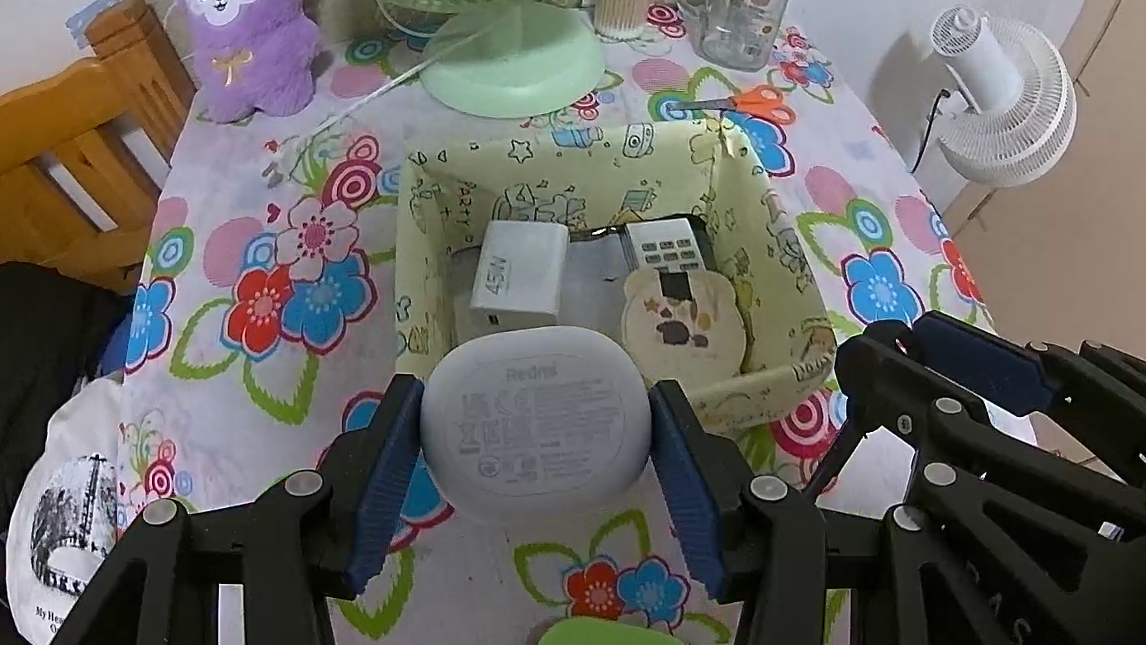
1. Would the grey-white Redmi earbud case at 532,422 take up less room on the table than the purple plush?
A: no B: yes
B
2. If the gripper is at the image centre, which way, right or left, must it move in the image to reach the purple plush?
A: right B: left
B
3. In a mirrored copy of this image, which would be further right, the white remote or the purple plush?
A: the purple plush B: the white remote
A
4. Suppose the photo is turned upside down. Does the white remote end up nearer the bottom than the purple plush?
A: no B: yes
A
